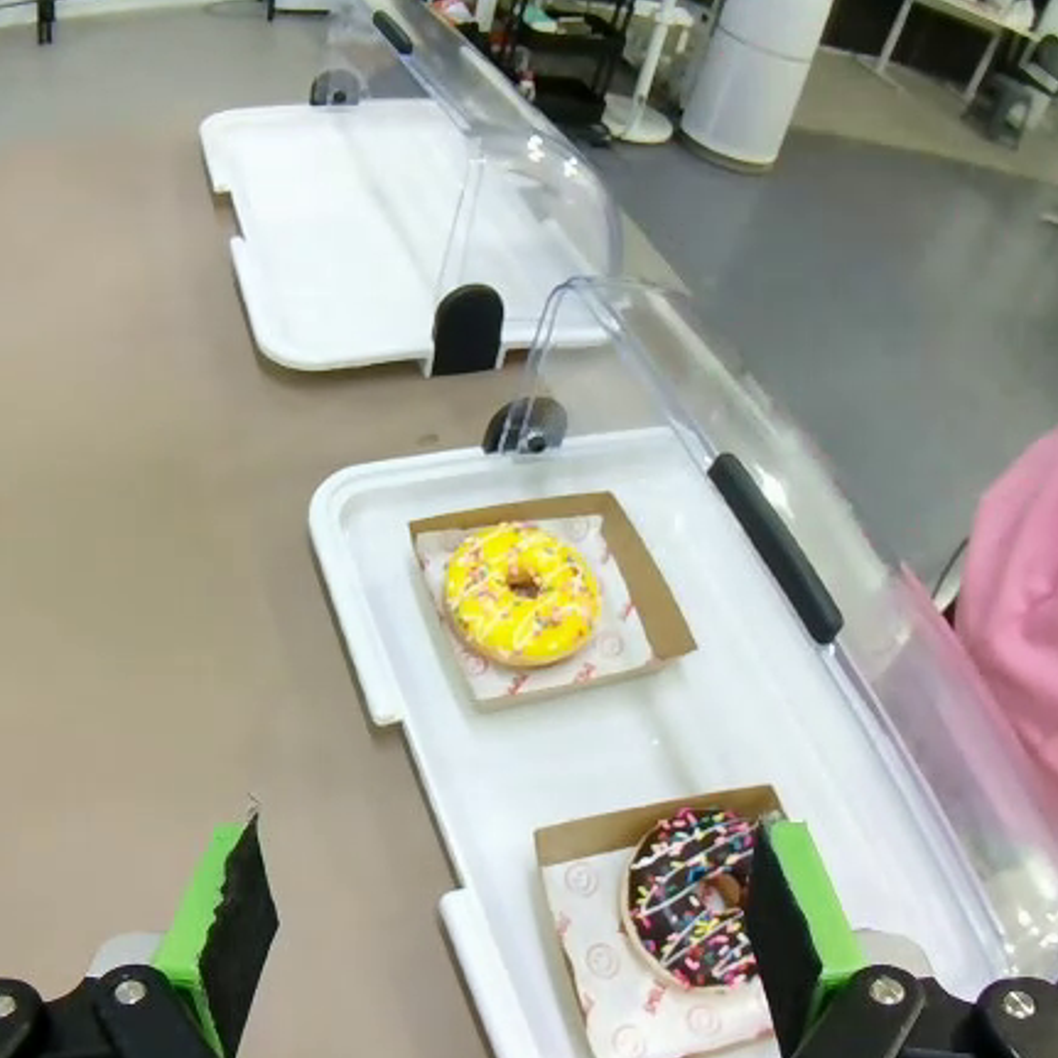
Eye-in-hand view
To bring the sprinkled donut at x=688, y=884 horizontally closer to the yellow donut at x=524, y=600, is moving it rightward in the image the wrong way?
Yes.
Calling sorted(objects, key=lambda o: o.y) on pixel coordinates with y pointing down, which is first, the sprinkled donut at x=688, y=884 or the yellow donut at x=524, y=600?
The yellow donut.
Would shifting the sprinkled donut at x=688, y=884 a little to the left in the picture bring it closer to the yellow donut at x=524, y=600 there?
Yes.
